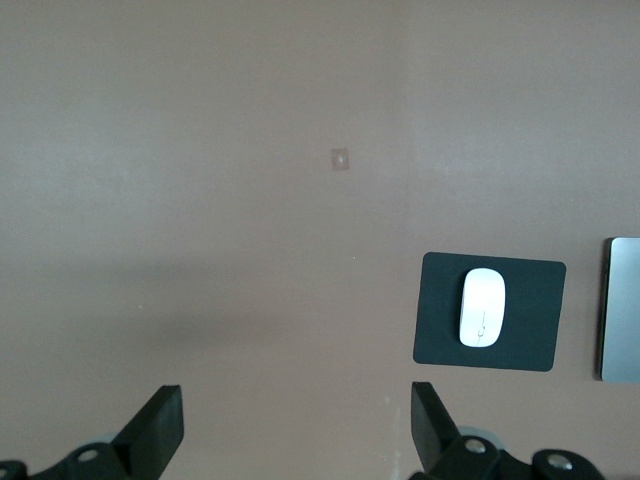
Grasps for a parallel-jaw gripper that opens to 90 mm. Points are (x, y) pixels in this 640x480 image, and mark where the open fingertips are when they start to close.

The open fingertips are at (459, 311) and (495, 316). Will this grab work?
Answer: No

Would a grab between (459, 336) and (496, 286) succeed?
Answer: No

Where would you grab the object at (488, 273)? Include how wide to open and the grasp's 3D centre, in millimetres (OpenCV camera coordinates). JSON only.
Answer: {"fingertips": [[451, 304], [506, 307]], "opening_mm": 80, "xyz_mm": [221, 88, 549]}

